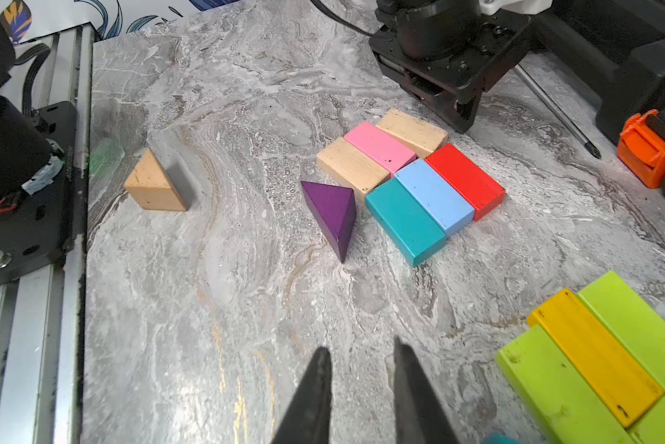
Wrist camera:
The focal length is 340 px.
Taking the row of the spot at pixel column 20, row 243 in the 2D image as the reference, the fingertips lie below it.
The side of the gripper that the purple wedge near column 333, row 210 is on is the left.
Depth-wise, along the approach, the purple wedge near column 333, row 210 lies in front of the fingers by 0.13 m.
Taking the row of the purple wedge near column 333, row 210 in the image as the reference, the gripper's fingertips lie below it.
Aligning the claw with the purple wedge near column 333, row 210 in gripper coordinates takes 0.02 m to the left and 0.04 m down.
